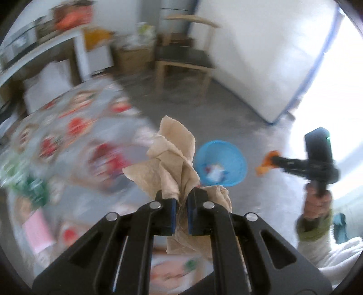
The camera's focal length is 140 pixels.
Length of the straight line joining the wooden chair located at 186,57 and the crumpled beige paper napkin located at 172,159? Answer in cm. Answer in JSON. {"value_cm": 102.0}
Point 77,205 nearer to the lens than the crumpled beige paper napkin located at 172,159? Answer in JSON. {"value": false}
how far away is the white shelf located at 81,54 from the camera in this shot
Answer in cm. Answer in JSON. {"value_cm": 83.5}
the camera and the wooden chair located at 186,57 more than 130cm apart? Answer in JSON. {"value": false}
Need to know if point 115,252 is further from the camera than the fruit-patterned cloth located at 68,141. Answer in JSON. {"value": false}
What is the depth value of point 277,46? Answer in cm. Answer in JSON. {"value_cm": 78.0}
